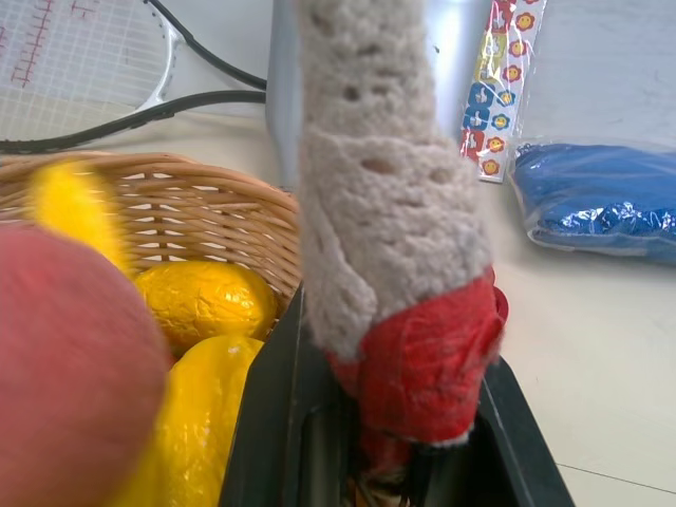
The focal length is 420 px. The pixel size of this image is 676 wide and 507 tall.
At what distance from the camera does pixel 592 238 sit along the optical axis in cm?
28.5

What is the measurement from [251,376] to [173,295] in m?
0.139

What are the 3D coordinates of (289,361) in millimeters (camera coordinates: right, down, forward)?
(-7, 17, 65)

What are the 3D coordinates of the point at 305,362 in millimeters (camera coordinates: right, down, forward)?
(-4, 17, 63)

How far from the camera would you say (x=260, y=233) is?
19.9cm

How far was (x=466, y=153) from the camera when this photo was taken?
1.274 feet

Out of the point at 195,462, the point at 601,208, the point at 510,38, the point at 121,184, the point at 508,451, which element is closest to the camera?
the point at 508,451

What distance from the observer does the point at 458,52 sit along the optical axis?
36.9 cm

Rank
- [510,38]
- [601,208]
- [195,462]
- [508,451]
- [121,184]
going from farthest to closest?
[510,38]
[601,208]
[121,184]
[195,462]
[508,451]

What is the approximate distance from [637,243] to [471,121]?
0.575 ft

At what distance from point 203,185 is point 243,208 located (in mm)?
21

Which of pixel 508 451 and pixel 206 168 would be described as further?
pixel 206 168

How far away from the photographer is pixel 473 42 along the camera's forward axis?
1.215 feet

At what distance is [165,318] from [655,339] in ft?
0.925

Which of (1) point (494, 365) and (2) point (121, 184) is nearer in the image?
(1) point (494, 365)

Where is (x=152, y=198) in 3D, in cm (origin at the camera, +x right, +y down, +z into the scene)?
(-8.4, -2.5, 19.5)

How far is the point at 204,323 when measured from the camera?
0.188 meters

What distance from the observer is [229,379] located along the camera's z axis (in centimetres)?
14.2

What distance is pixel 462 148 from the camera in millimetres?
386

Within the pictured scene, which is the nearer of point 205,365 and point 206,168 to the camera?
point 205,365

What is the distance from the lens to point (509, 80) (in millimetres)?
389

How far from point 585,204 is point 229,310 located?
25.2cm

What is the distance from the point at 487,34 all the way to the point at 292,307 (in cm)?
39.1
